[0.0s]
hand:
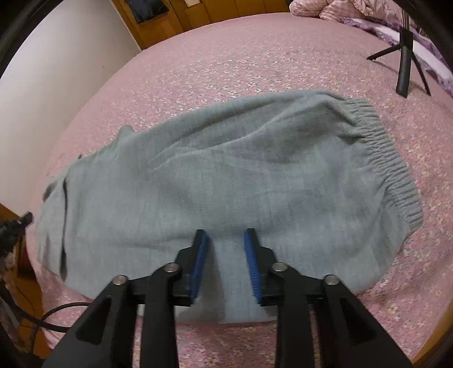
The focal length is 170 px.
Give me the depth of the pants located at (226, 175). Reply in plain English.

Around 13.2 cm.

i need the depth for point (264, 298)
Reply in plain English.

Its depth is about 6.3 cm.

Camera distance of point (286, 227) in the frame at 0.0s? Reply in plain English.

About 10.6 cm.

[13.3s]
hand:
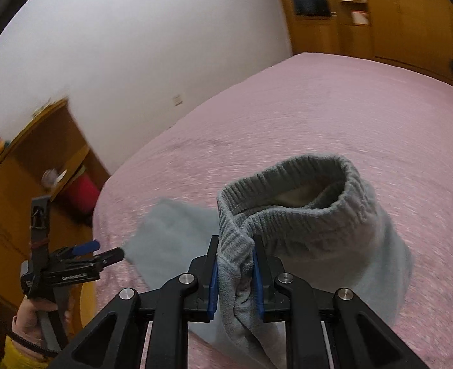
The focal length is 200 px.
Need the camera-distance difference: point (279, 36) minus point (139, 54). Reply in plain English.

114.4 cm, approximately.

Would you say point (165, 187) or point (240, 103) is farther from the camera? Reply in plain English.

Point (240, 103) sits farther back.

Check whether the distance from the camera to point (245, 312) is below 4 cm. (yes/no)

no

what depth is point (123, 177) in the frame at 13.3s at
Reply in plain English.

Close to 49.5 cm.

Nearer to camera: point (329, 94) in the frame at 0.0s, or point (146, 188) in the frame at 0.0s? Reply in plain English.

Point (329, 94) in the frame at 0.0s is in front.

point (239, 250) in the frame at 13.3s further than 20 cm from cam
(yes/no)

no

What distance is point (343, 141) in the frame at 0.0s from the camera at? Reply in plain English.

10.4 cm from the camera.

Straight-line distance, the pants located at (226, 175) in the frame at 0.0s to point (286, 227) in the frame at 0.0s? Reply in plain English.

Around 5.8 cm.

